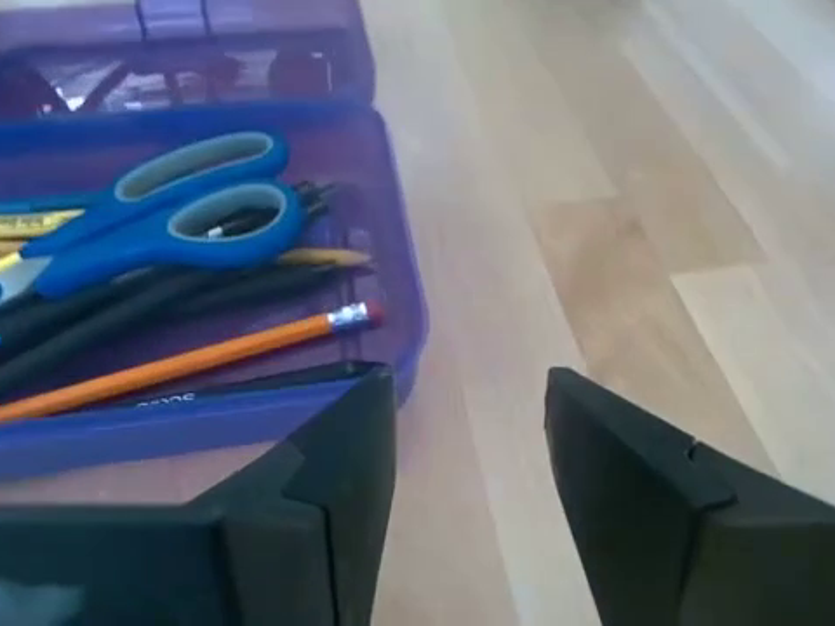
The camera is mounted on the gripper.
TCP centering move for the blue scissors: Left: 9.0 cm / up: 2.7 cm.
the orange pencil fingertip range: 13.4 cm.
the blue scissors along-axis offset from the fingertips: 11.9 cm.
